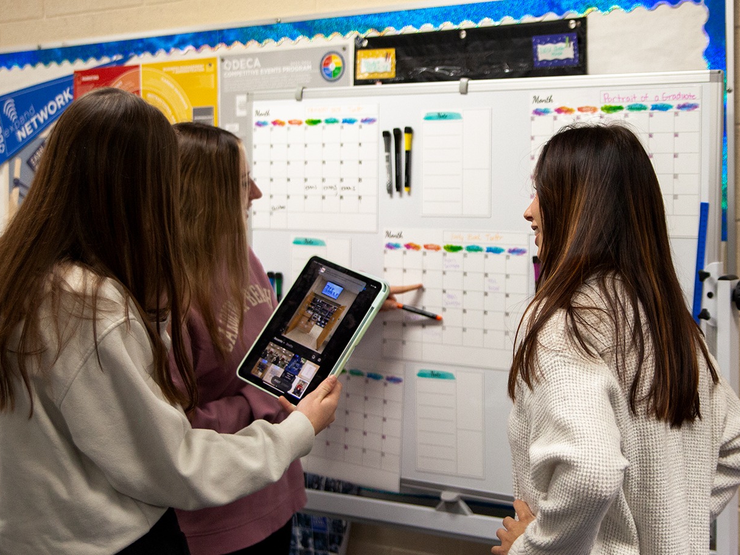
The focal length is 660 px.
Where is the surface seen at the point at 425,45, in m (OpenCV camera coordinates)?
(0.14, -0.58, 1.66)

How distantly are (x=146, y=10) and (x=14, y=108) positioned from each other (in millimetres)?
550

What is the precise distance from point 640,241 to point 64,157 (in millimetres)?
767

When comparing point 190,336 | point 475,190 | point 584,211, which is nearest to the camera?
point 584,211

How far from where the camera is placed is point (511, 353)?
1462 mm

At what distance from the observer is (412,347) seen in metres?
1.54

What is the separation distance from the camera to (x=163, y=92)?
1967 mm

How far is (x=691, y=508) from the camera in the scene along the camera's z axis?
92cm

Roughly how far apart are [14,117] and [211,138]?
1.21 meters

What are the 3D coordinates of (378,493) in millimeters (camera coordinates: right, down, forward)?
(22, 529, 1621)

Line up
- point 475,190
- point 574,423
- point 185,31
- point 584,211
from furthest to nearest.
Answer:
point 185,31
point 475,190
point 584,211
point 574,423

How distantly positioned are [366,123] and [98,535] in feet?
3.52

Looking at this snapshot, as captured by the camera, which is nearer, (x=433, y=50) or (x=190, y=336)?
(x=190, y=336)

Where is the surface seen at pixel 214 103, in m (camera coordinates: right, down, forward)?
(-0.45, -0.50, 1.90)

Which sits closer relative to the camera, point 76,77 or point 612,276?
point 612,276

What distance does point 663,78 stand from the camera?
1.38m

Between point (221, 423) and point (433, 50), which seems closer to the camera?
point (221, 423)

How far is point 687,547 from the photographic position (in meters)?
0.88

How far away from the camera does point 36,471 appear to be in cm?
81

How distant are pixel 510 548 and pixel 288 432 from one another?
0.37 m

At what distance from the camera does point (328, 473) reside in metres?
1.59

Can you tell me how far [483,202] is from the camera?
149 centimetres

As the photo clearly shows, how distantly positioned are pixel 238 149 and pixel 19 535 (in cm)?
78
